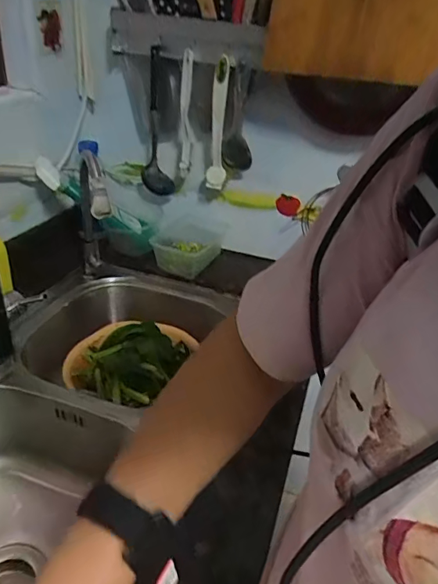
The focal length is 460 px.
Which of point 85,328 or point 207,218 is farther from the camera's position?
point 207,218

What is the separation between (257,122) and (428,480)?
3.138 ft

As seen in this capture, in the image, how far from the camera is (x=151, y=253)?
1.07 meters

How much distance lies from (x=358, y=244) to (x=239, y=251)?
2.679 ft

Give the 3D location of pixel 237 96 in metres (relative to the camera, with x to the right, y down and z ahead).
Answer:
(0.040, -0.413, 0.966)

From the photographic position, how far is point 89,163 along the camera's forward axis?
33.50 inches

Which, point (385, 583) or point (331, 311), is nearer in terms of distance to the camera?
point (385, 583)

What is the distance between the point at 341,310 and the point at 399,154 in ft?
0.31

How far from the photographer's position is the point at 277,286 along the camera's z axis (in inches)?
11.92

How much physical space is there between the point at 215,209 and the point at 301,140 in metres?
0.26

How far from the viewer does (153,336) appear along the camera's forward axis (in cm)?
88.1

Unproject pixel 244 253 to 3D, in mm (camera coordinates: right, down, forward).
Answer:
(59, -90, 1066)

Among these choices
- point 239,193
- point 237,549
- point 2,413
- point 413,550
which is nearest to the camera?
point 413,550

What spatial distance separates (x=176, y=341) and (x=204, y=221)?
34.1cm

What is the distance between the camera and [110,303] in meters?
1.01

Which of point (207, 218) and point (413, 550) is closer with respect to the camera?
point (413, 550)

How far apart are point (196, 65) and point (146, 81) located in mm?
160

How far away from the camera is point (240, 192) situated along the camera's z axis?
1101mm

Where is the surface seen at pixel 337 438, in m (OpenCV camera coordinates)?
(0.052, 0.064, 0.202)

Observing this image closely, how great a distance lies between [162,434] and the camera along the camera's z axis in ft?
1.07

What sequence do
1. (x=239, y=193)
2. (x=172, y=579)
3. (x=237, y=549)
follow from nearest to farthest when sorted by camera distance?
(x=172, y=579)
(x=237, y=549)
(x=239, y=193)

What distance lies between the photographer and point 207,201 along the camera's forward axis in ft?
3.82

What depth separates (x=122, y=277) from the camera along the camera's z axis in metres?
1.01
